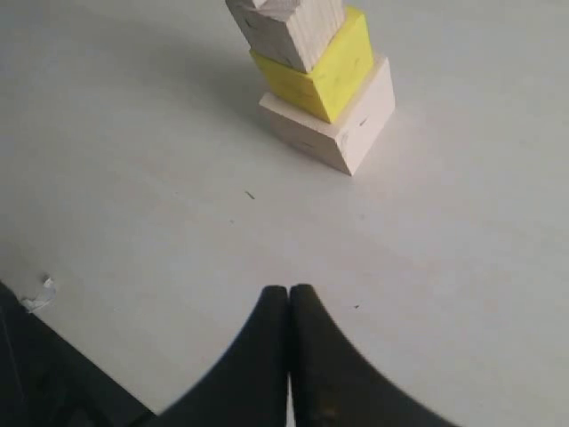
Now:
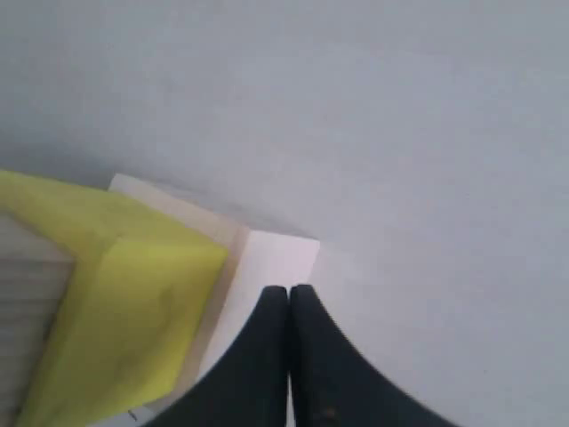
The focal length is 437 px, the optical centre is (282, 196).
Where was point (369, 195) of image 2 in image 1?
[429, 86]
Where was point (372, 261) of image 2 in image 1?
[425, 119]
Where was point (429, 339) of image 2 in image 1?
[451, 156]
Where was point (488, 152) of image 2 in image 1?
[498, 70]
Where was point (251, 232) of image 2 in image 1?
[386, 61]
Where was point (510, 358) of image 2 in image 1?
[492, 165]
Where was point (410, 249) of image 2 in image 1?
[448, 114]
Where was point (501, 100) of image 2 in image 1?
[509, 47]
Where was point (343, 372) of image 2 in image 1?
on the gripper
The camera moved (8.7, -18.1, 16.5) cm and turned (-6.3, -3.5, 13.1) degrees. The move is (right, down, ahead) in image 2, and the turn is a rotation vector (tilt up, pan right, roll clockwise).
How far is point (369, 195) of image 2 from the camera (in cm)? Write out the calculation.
In image 1: (429, 86)
Lens distortion: small
Corrected for the turn = (429, 86) rotated by (6.3, 3.5, -13.1) degrees = (429, -5)
Parallax in y = -5 - 195 = -200 px
Pixels from centre = -5 - 196 = -201 px
Depth = (focal length * move down - pixels from centre * move ahead) / parallax = (437 * (-18.1) - (-201) * 16.5) / (-200) = (-7909.7 - (-3316.5)) / (-200) = -4593.2 / (-200) = 23.0 cm
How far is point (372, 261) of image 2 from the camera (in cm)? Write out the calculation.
In image 1: (425, 119)
Lens distortion: small
Corrected for the turn = (425, 119) rotated by (6.3, 3.5, -13.1) degrees = (432, 31)
Parallax in y = 31 - 261 = -230 px
Pixels from centre = 31 - 196 = -165 px
Depth = (focal length * move down - pixels from centre * move ahead) / parallax = (437 * (-18.1) - (-165) * 16.5) / (-230) = (-7909.7 - (-2722.5)) / (-230) = -5187.2 / (-230) = 22.6 cm
